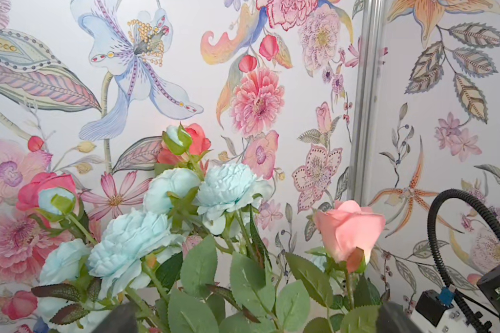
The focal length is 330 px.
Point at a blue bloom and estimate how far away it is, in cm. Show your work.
Pixel: (231, 186)
Edge pixels: (198, 213), (254, 174)
Size in the image = √((254 - 198)² + (213 - 174)²) = 68 px
Real size ≈ 6.3 cm
Distance from the camera = focal length · real size / size in the image = 330 · 6.3 / 68 = 30.6 cm
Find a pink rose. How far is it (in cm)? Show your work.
Pixel: (348, 224)
Edge pixels: (314, 218), (373, 247)
Size in the image = √((373 - 314)² + (247 - 218)²) = 66 px
Real size ≈ 5.7 cm
Distance from the camera = focal length · real size / size in the image = 330 · 5.7 / 66 = 28.5 cm
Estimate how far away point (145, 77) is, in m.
0.493
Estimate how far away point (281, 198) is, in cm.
72.0
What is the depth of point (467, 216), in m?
0.677
